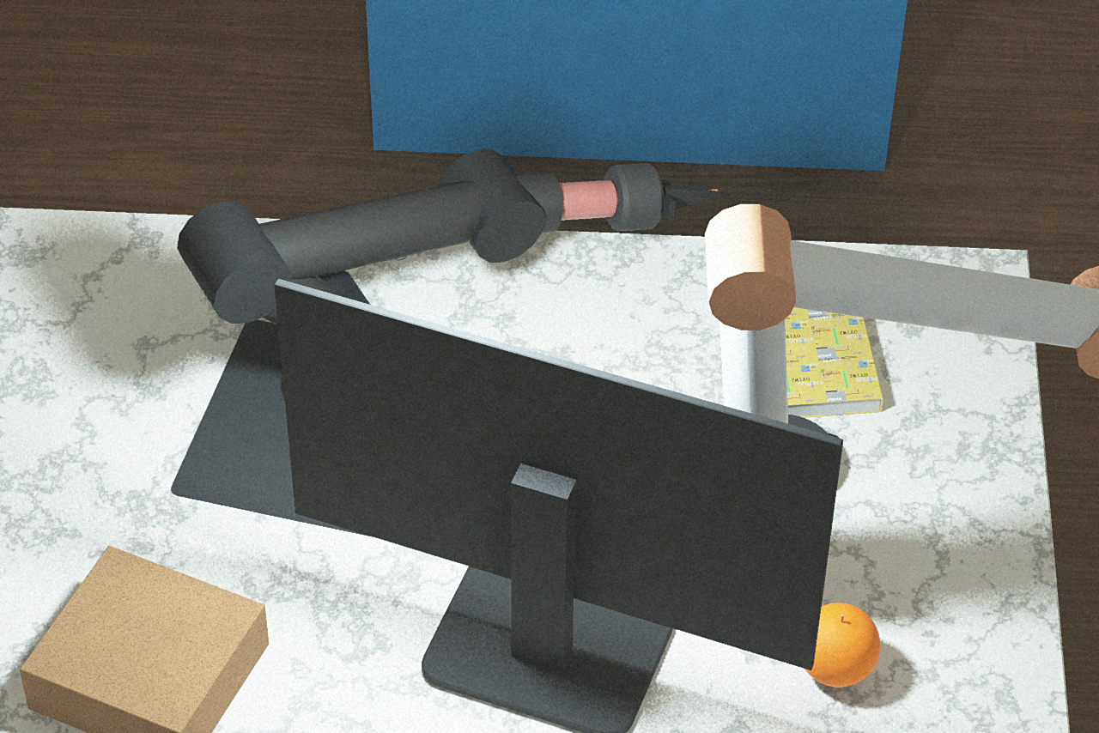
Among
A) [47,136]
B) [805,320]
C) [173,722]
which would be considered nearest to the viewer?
[173,722]

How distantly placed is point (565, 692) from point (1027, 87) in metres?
1.916

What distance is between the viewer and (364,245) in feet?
9.492

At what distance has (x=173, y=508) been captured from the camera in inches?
115.87

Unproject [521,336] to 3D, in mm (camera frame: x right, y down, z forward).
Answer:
(-31, -33, 3109)

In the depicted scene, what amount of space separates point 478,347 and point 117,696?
51.4 cm

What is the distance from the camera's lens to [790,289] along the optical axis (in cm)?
249.1

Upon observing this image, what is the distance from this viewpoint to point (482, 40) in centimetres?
410.1

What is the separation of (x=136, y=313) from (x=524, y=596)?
0.653m

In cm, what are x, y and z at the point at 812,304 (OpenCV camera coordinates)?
(23.7, -5.6, 255.0)

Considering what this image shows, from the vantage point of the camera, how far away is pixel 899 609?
2863 mm

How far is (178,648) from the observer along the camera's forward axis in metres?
2.741

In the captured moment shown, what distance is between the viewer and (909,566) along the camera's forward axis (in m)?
2.900

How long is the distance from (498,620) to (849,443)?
44.4cm

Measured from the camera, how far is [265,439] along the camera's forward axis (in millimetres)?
3004

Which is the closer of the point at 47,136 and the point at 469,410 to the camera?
the point at 469,410

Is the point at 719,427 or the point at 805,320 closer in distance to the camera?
the point at 719,427
